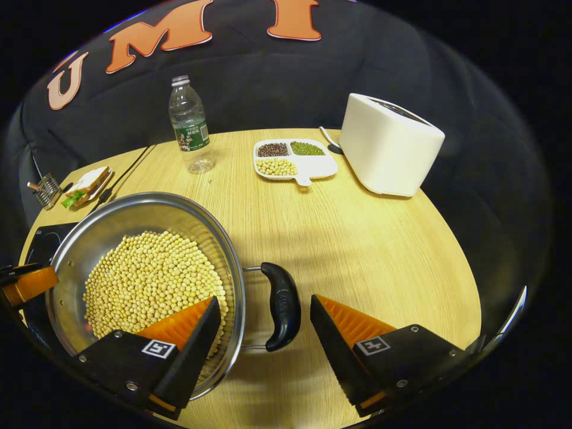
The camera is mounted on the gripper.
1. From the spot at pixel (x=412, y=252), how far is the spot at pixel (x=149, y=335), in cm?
30.3 centimeters or so.
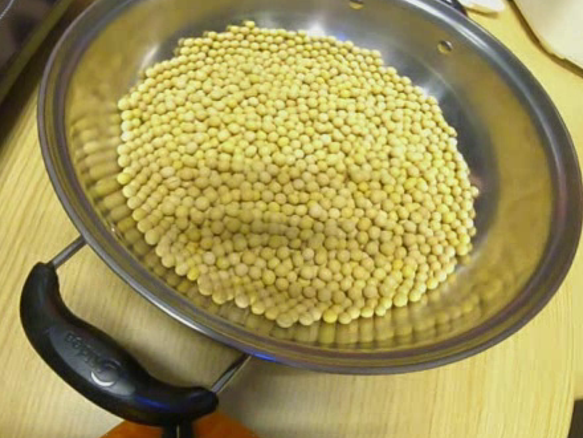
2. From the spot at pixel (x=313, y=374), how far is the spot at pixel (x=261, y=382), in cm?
2.4 centimeters or so.
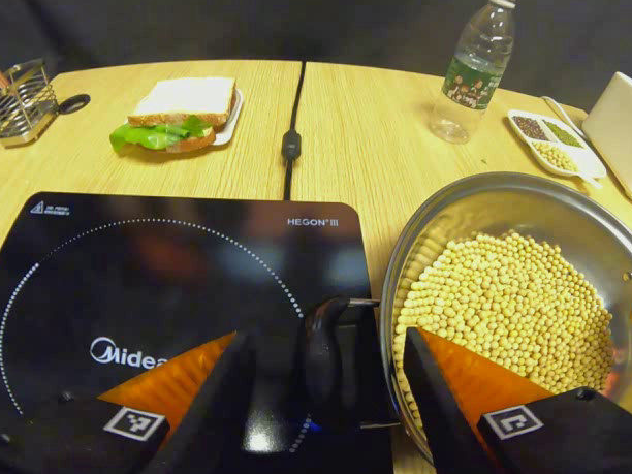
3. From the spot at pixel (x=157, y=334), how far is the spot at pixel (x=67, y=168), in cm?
27.3 centimeters or so.
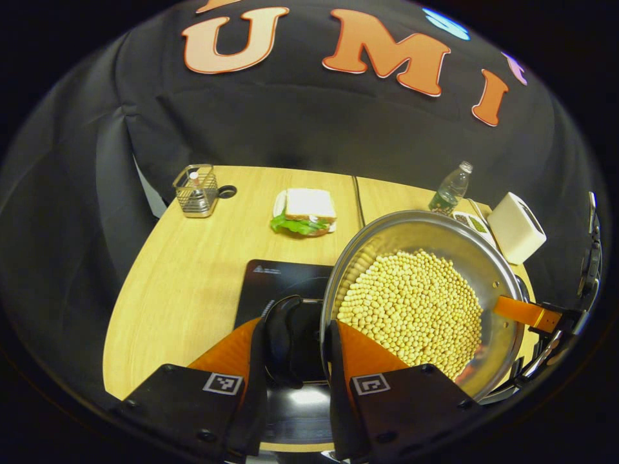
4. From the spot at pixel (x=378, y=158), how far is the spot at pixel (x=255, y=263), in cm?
53.0 centimeters or so.
